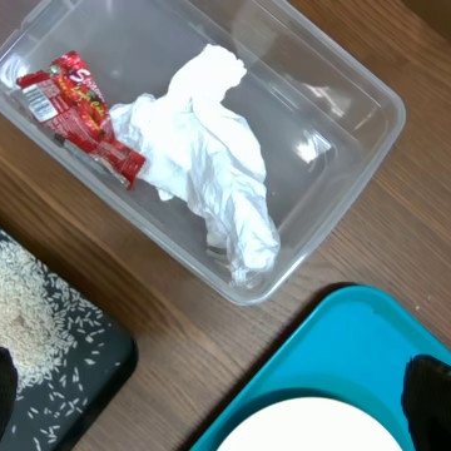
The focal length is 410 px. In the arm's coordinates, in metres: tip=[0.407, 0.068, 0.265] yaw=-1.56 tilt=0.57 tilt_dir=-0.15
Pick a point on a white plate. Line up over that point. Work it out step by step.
White plate: at (303, 424)
Where the gripper would land: (179, 297)
Offset right in the image: about 0.111 m
Offset up in the image: about -0.111 m
Image right, in the arm's axes = (cos(yaw), sin(yaw)) = (cos(-1.56), sin(-1.56)) = (0.011, -1.000)
Image up, in the arm's axes = (-sin(yaw), cos(yaw)) = (1.000, 0.011)
Move = offset right * image right + offset up * image up = 0.111 * (0.011, -1.000) + (-0.111) * (1.000, 0.011) = (-0.110, -0.112) m
Goal = tip + move = (0.407, 0.068) + (-0.110, -0.112) = (0.297, -0.044) m
Length of the move = sqrt((-0.110)^2 + (-0.112)^2) = 0.157 m
Lined up before moving (within 0.02 m)? 0.157 >= 0.02, so no
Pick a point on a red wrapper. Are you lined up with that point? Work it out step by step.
Red wrapper: at (62, 93)
Where the gripper would land: (179, 297)
Offset right in the image: about -0.104 m
Offset up in the image: about 0.175 m
Image right, in the arm's axes = (cos(yaw), sin(yaw)) = (cos(-1.56), sin(-1.56)) = (0.011, -1.000)
Image up, in the arm's axes = (-sin(yaw), cos(yaw)) = (1.000, 0.011)
Move = offset right * image right + offset up * image up = -0.104 * (0.011, -1.000) + 0.175 * (1.000, 0.011) = (0.174, 0.106) m
Goal = tip + move = (0.407, 0.068) + (0.174, 0.106) = (0.581, 0.174) m
Length of the move = sqrt(0.174^2 + 0.106^2) = 0.204 m
Lined up (within 0.02 m)? 0.204 >= 0.02, so no
